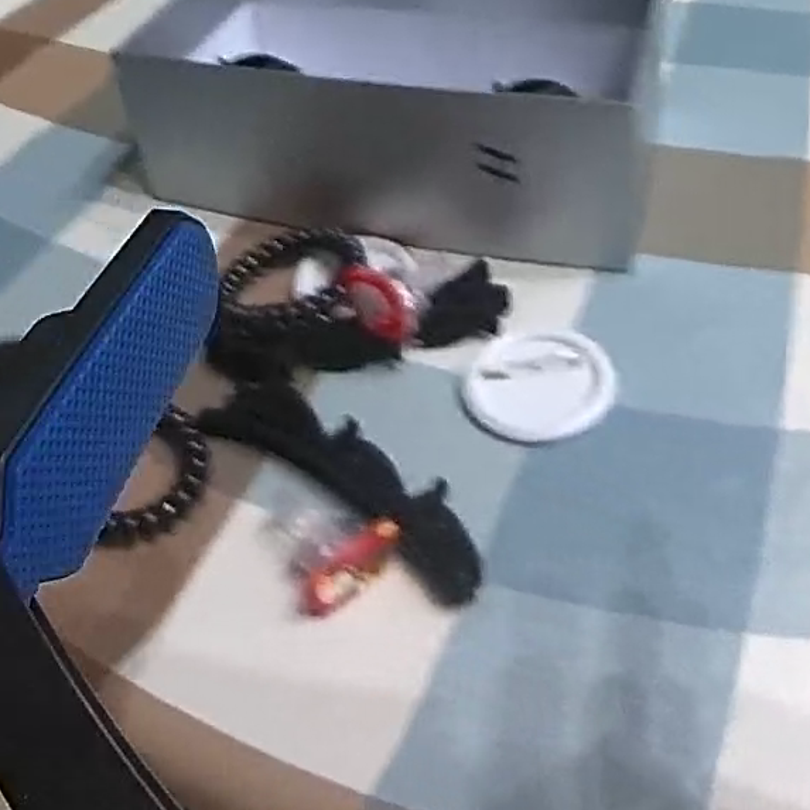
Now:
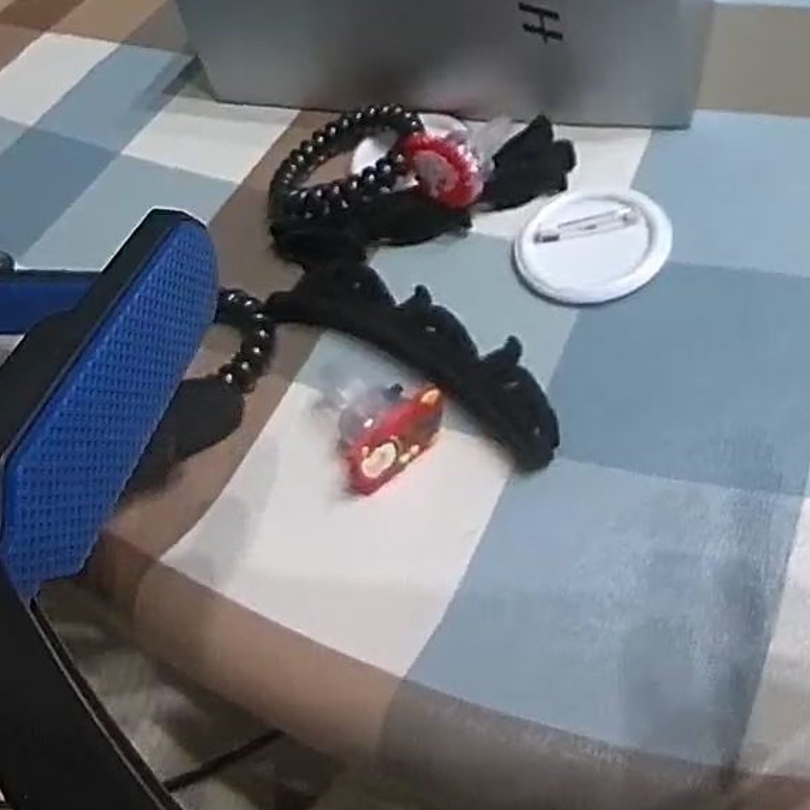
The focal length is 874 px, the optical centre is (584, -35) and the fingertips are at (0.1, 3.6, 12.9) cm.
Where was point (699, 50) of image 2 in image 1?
[642, 194]
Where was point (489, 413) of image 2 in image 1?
[416, 551]
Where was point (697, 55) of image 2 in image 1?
[641, 200]
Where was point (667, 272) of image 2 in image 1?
[612, 415]
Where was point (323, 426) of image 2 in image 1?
[273, 547]
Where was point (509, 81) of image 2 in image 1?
[456, 211]
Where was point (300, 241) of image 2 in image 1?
[235, 357]
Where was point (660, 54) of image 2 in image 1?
[609, 199]
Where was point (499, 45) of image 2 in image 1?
[450, 176]
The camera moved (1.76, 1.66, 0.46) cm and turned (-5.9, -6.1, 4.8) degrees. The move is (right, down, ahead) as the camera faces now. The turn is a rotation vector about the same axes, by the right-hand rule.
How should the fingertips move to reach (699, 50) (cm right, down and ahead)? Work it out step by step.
Same point in image 1: (642, 194)
Lens distortion: small
With the camera's turn undone = (642, 194) rotated by (5.9, 6.1, -4.8) degrees = (749, 93)
Shift in x = 749 - 699 = 50 px
Pixels from centre = 749 - 584 = 165 px
Depth = (focal length × move right - pixels from centre × move ahead) / shift = (874 × 1.76 - 165 × 0.46) / 50 = (1538.24 - 75.9) / 50 = 1462.34 / 50 = 29.2 cm
Right of the camera = (x - centre x) × depth / focal length = (699 - 584) × 29.2 / 874 = 3.8 cm
Down from the camera = (y - centre y) × depth / focal length = (50 - (-35)) × 29.2 / 874 = 2.8 cm
Offset = (right, down, depth) - fingertips = (3.8, 2.8, 29.2) - (0.1, 3.6, 12.9) = (3.7, -0.8, 16.3) cm
Is that point where the fingertips would close? no
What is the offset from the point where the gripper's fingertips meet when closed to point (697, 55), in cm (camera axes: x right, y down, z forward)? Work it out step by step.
Same point in image 1: (641, 200)
Lens distortion: small
With the camera's turn undone = (641, 200) rotated by (5.9, 6.1, -4.8) degrees = (749, 99)
Shift in x = 749 - 697 = 52 px
Pixels from centre = 749 - 584 = 165 px
Depth = (focal length × move right - pixels from centre × move ahead) / shift = (874 × 1.76 - 165 × 0.46) / 52 = (1538.24 - 75.9) / 52 = 1462.34 / 52 = 28.1 cm
Right of the camera = (x - centre x) × depth / focal length = (697 - 584) × 28.1 / 874 = 3.6 cm
Down from the camera = (y - centre y) × depth / focal length = (55 - (-35)) × 28.1 / 874 = 2.9 cm
Offset = (right, down, depth) - fingertips = (3.6, 2.9, 28.1) - (0.1, 3.6, 12.9) = (3.5, -0.7, 15.2) cm
Is that point where the fingertips would close? no
